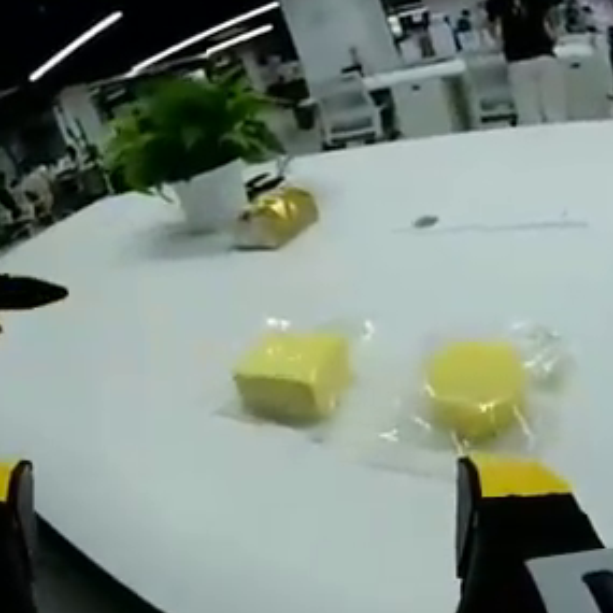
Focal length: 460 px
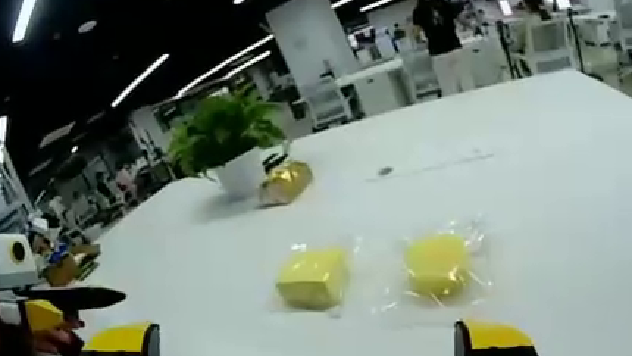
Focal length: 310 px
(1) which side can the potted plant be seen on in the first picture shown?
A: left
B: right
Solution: A
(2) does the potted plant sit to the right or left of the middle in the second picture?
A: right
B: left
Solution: B
